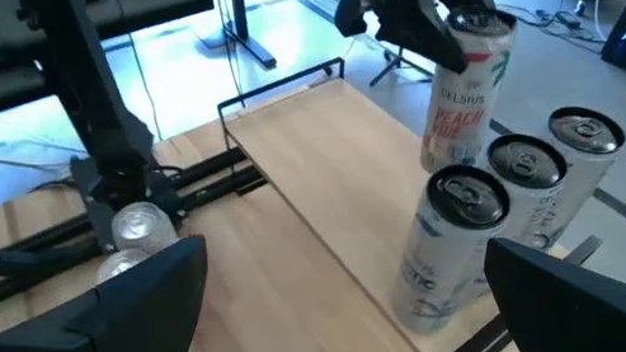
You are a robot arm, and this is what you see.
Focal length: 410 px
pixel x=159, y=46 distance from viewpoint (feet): 9
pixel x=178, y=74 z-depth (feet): 8
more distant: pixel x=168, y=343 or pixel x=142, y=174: pixel x=142, y=174
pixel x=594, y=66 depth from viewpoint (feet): 8
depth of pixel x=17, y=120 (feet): 7
